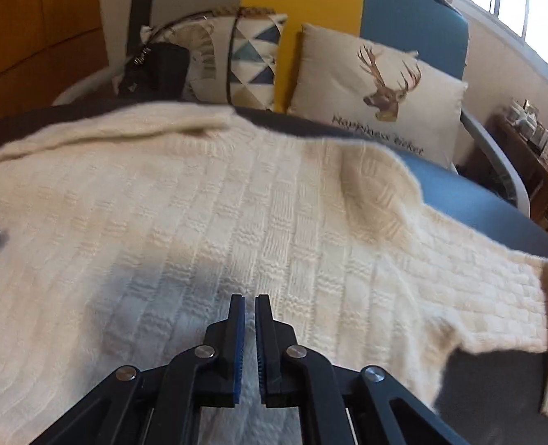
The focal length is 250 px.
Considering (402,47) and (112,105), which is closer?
(112,105)

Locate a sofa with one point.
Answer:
(411, 9)

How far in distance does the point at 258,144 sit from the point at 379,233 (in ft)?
0.456

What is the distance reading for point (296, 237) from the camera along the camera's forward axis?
0.574 feet

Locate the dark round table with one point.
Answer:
(501,391)

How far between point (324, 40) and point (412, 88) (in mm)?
267

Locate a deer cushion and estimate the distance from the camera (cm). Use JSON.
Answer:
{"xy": [378, 91], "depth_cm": 55.9}

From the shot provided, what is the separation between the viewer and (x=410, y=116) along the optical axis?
22.50 inches

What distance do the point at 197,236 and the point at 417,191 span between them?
192 millimetres

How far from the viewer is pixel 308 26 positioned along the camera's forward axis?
56.5 cm

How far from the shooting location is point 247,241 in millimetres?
166

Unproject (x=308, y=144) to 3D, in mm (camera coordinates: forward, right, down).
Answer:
(249, 36, -80)

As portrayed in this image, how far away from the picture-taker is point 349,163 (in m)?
0.218

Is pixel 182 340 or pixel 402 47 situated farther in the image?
pixel 402 47

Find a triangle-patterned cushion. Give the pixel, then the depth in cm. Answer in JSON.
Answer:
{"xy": [250, 67], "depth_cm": 59.8}

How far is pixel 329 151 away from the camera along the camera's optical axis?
23.5cm

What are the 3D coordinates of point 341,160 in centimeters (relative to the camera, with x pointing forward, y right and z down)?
(22.4, 6.3, -5.7)

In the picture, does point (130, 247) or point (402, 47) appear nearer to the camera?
point (130, 247)

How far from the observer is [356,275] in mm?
156

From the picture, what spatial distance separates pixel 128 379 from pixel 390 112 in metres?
0.717

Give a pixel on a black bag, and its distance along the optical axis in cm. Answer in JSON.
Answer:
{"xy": [156, 71], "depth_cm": 53.5}

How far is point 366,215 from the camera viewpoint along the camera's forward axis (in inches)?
7.64

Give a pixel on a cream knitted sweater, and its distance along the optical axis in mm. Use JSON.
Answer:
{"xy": [213, 235], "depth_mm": 165}
